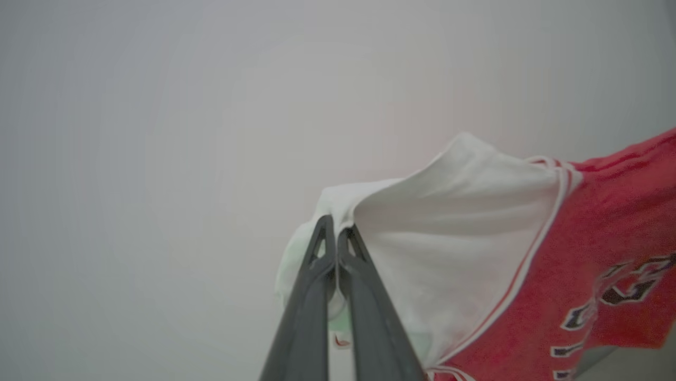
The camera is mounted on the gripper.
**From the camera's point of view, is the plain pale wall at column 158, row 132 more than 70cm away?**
nope

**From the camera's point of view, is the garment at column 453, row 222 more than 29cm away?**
nope

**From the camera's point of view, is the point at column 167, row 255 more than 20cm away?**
yep

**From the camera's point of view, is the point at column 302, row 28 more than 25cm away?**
yep

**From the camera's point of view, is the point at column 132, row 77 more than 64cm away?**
nope

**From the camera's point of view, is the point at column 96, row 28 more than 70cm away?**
nope

